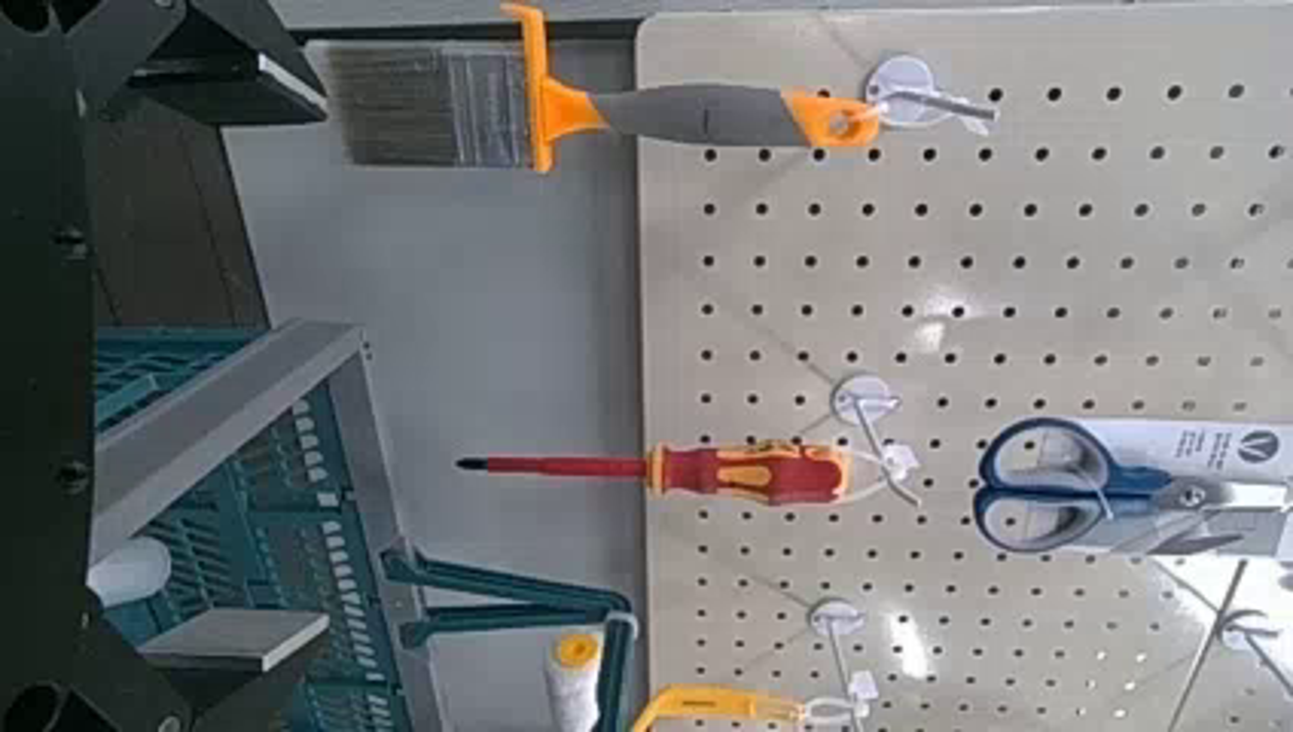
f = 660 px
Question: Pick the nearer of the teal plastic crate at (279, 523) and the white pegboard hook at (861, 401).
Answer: the teal plastic crate

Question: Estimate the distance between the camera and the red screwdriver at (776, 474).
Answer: 327 mm

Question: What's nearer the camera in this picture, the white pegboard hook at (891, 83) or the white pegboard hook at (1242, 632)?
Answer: the white pegboard hook at (891, 83)

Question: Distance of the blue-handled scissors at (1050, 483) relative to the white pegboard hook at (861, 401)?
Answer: 113 mm

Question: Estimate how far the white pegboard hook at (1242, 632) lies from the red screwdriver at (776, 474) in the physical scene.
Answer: 393 mm

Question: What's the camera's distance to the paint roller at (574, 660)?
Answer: 393 mm

